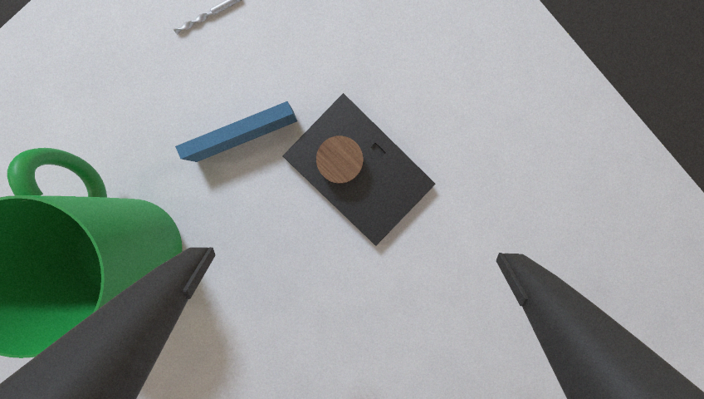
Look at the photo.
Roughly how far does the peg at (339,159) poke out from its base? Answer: 0.6 inches
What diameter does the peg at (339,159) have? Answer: 1.3 inches
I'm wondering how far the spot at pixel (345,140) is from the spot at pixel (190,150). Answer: 4.2 inches
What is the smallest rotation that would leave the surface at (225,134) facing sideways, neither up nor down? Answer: 90°
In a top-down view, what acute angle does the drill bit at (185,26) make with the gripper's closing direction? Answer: 30°
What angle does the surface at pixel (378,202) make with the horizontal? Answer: 0°
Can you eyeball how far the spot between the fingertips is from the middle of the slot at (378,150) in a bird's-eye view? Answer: 2.3 inches
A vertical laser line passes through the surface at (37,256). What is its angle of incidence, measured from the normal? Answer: 87°
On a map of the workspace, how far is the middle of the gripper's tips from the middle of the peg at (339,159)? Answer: 1.8 inches
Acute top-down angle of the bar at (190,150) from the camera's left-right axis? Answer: 22°
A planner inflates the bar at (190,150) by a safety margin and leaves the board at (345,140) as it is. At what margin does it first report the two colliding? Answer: 0.5 inches
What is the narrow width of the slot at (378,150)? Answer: 0.2 inches
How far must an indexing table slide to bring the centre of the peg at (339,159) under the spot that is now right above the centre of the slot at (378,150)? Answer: 1.2 inches
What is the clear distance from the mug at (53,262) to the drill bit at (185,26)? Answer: 4.3 inches
